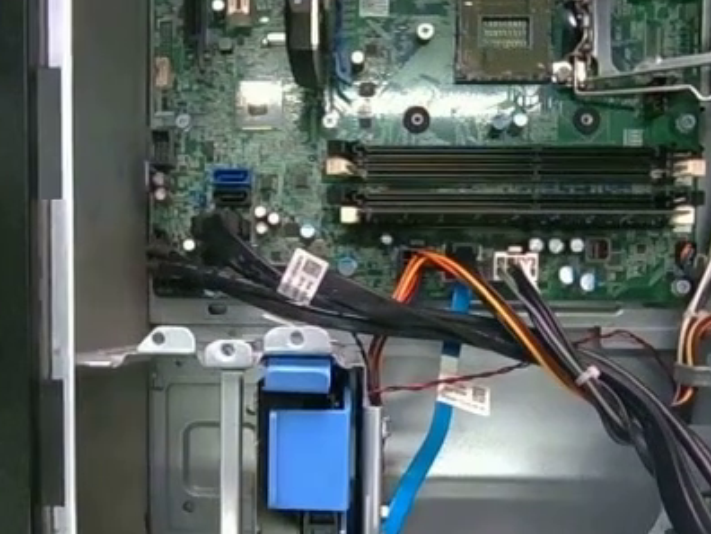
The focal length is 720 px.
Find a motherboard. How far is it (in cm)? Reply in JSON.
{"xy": [359, 96], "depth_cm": 31.9}
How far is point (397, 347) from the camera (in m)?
0.306
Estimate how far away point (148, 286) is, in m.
0.324
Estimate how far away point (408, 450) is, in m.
0.345
